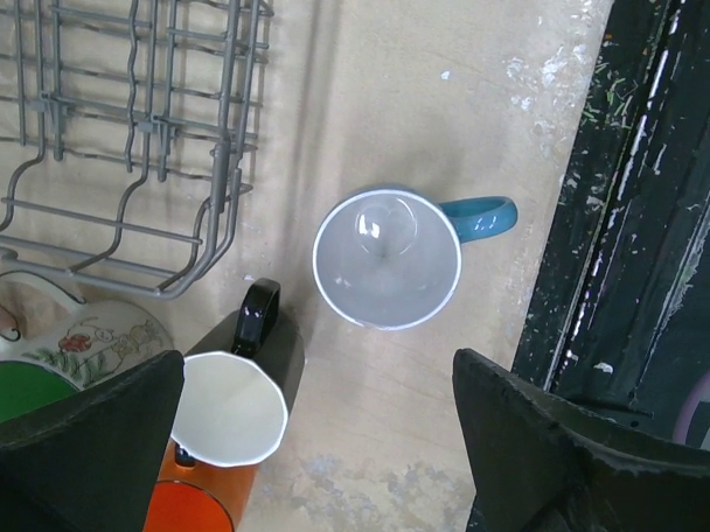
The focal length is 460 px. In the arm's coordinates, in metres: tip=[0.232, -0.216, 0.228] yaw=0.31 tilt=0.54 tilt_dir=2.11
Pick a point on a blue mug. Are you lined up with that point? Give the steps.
Blue mug: pixel (387, 247)
Where the gripper would land: (365, 234)
Offset right in the image ≈ 0.017 m
Offset up in the image ≈ -0.010 m
Image right, in the arm's axes = (cos(yaw), sin(yaw)) = (cos(0.31), sin(0.31)) = (0.952, 0.305)
Image up, in the arm's axes = (-sin(yaw), cos(yaw)) = (-0.305, 0.952)
Move = offset right · image right + offset up · image up = 0.017 · (0.952, 0.305) + (-0.010) · (-0.305, 0.952) = (0.019, -0.004) m
New position = tip + move = (0.232, -0.216) + (0.019, -0.004) = (0.251, -0.220) m
Distance to move = √(0.019² + (-0.004)²) = 0.019 m
Lined up (within 0.02 m)? 0.019 < 0.02, so yes
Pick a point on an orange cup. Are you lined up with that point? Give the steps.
Orange cup: pixel (200, 498)
Where the gripper would land: (365, 234)
Offset right in the image ≈ -0.116 m
Offset up in the image ≈ -0.193 m
Image right, in the arm's axes = (cos(yaw), sin(yaw)) = (cos(0.31), sin(0.31)) = (0.952, 0.305)
Image up, in the arm's axes = (-sin(yaw), cos(yaw)) = (-0.305, 0.952)
Move = offset right · image right + offset up · image up = -0.116 · (0.952, 0.305) + (-0.193) · (-0.305, 0.952) = (-0.052, -0.219) m
New position = tip + move = (0.232, -0.216) + (-0.052, -0.219) = (0.180, -0.435) m
Distance to move = √((-0.052)² + (-0.219)²) = 0.225 m
Lined up (within 0.02 m)? 0.225 ≥ 0.02, so no
